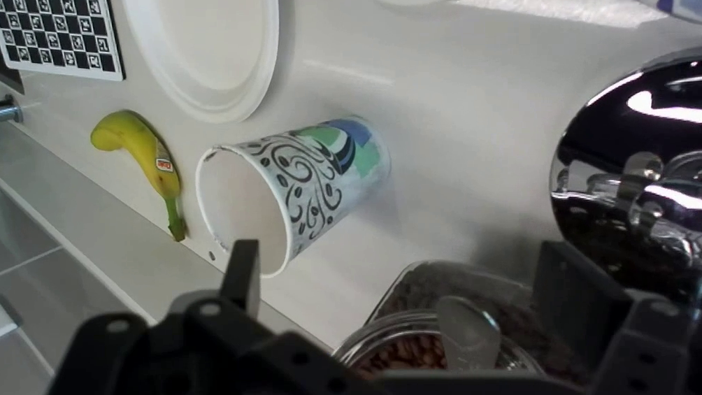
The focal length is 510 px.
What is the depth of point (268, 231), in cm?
33.1
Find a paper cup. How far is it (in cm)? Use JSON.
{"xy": [284, 182], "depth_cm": 28.2}
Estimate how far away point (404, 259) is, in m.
0.388
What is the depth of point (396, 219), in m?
0.377
